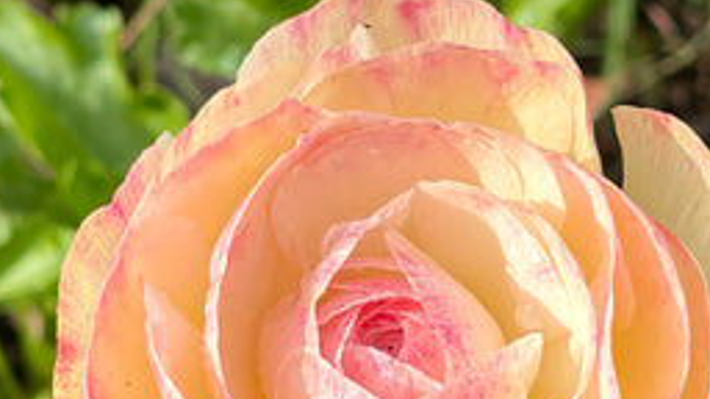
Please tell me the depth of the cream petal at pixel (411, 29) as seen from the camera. Approximately 281 mm
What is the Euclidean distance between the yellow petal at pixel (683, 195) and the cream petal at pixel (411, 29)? Approximately 33 mm
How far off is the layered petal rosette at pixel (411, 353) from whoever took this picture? Approximately 265 mm
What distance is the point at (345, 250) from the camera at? Approximately 269 mm
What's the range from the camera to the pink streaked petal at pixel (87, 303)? Approximately 272 mm
